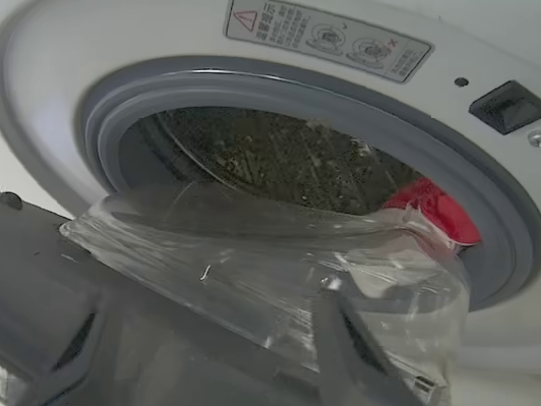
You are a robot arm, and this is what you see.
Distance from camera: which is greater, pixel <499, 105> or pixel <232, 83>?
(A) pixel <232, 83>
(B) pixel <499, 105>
A
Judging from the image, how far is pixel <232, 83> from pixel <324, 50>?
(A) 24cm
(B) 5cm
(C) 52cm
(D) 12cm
B
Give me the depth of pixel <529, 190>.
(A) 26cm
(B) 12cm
A
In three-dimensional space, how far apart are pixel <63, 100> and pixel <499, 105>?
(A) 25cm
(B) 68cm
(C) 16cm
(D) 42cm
A
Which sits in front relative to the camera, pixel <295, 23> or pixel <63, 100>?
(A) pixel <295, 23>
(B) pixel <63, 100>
A
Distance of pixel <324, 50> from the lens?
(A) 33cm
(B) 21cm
B
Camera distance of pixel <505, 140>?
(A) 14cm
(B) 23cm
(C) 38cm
B
